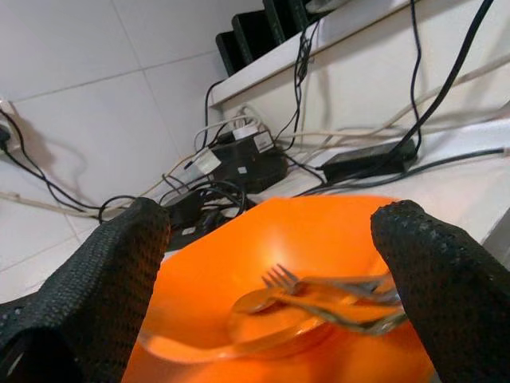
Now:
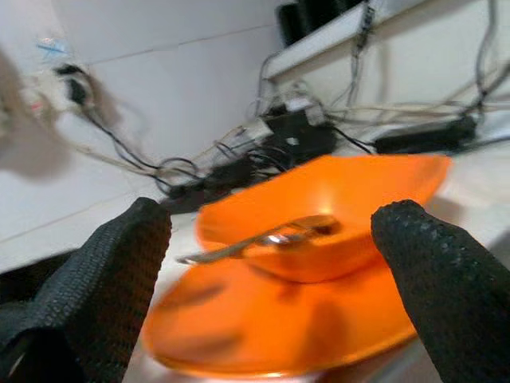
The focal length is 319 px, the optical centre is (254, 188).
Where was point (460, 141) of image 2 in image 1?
[404, 164]
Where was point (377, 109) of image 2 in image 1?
[323, 134]
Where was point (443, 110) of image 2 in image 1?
[386, 133]
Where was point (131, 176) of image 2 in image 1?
[71, 220]
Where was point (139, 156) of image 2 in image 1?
[77, 198]
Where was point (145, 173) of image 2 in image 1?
[87, 215]
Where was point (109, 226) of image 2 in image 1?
on the gripper
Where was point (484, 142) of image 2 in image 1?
[427, 165]
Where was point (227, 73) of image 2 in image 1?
[170, 102]
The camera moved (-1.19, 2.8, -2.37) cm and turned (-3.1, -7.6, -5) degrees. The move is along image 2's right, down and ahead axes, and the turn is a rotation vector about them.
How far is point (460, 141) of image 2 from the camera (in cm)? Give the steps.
In image 1: (404, 164)
Lens distortion: small
With the camera's turn undone = (404, 164) rotated by (3.1, 7.6, 5) degrees = (463, 160)
Disparity in y = 160 - 141 = 19 px
Pixels from centre = 160 - 188 = -28 px
Depth = (focal length * move down - pixels from centre * move ahead) / disparity = (319 * 2.8 - (-28) * (-2.37)) / 19 = (893.2 - 66.36) / 19 = 826.84 / 19 = 43.5 cm
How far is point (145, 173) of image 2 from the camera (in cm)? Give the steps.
In image 1: (87, 215)
Lens distortion: small
With the camera's turn undone = (87, 215) rotated by (3.1, 7.6, 5) degrees = (137, 185)
Disparity in y = 185 - 173 = 12 px
Pixels from centre = 185 - 188 = -3 px
Depth = (focal length * move down - pixels from centre * move ahead) / disparity = (319 * 2.8 - (-3) * (-2.37)) / 12 = (893.2 - 7.11) / 12 = 886.09 / 12 = 73.8 cm
